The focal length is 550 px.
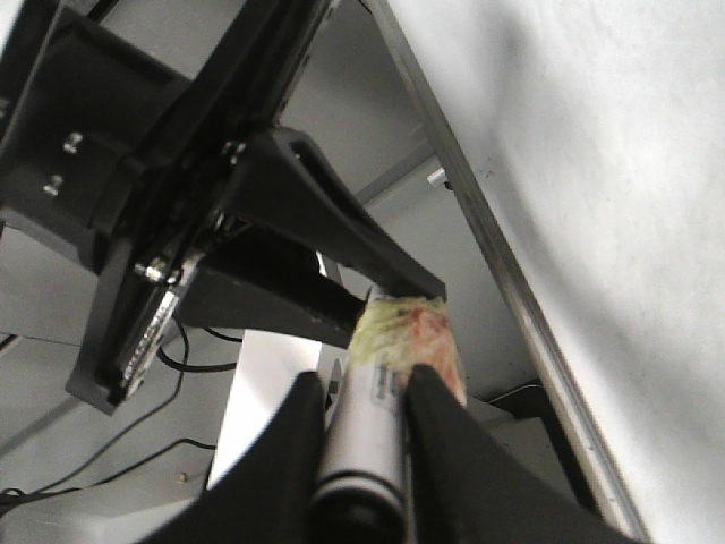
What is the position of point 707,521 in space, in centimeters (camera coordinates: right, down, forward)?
(10.3, 7.9, 16.8)

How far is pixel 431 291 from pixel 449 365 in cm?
2.9

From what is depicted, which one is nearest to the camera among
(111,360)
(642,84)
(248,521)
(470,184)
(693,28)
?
(248,521)

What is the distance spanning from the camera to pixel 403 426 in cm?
10.1

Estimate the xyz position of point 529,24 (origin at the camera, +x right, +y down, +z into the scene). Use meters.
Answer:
(0.061, -0.089, 0.211)

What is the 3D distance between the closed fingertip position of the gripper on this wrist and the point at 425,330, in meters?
0.027

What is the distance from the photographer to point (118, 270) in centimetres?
16.1

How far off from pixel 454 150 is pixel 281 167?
168 millimetres

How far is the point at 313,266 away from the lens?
0.185m

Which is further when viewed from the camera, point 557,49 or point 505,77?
point 505,77

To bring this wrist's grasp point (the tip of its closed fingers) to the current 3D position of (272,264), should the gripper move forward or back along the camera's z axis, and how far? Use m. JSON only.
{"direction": "forward", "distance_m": 0.061}

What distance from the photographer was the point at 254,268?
0.572 ft

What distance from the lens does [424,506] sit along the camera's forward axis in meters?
0.085

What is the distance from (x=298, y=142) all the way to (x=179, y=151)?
1.36 inches

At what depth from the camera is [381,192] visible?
1.485 meters

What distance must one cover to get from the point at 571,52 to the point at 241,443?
19.46 inches

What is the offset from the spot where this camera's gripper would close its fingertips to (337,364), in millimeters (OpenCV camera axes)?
(-29, 65, 400)

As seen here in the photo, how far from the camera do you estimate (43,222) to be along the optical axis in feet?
0.525

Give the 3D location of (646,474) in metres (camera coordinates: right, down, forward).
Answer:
(0.097, 0.074, 0.194)

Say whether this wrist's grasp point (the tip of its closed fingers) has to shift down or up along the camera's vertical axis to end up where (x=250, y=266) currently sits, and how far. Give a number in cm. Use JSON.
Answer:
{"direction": "up", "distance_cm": 3.0}

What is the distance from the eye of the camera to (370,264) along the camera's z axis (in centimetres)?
15.3

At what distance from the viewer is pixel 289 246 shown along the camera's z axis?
0.183m

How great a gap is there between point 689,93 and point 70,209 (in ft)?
0.540

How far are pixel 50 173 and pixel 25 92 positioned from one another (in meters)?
0.021

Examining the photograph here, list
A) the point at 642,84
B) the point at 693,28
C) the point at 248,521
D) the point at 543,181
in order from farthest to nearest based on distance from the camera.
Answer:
the point at 543,181, the point at 642,84, the point at 693,28, the point at 248,521

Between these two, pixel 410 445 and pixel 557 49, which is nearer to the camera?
pixel 410 445

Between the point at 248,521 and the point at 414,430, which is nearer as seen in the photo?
the point at 248,521
